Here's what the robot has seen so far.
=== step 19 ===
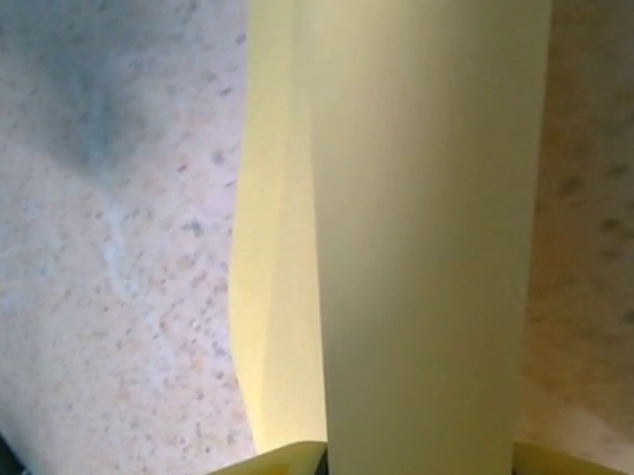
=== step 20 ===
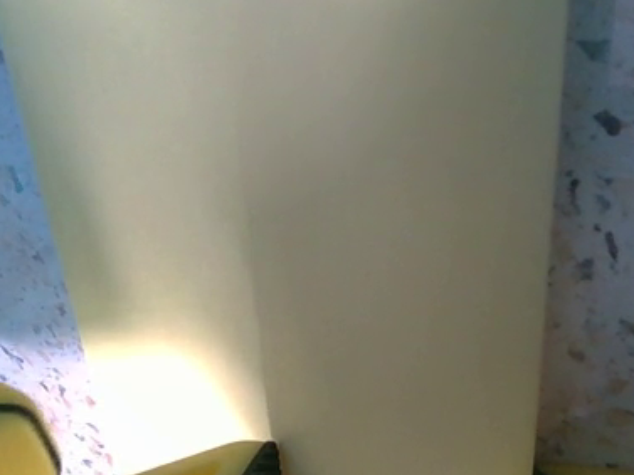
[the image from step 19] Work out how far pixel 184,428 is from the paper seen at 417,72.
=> As the crow flies, pixel 184,428 to the paper seen at 417,72 is 0.198m.
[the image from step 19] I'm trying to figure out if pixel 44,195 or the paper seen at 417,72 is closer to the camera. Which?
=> Of the two, pixel 44,195 and the paper seen at 417,72, the one nearest the camera is the paper seen at 417,72.
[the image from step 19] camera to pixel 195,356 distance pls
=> The image puts pixel 195,356 at a depth of 0.208m.
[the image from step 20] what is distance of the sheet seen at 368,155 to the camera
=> The depth at the sheet seen at 368,155 is 0.072m.
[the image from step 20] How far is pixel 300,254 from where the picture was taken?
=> The estimated depth of pixel 300,254 from the camera is 0.083m.
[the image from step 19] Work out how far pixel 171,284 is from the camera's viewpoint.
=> Pixel 171,284 lies at roughly 0.206m from the camera.
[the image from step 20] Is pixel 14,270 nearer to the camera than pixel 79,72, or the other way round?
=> Checking pixel 79,72 against pixel 14,270, the one with less depth is pixel 79,72.
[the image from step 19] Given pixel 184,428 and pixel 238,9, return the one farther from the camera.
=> From the camera's viewpoint, the farther of pixel 184,428 and pixel 238,9 is pixel 184,428.
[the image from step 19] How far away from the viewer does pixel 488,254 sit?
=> The distance between the lens and pixel 488,254 is 0.065m.
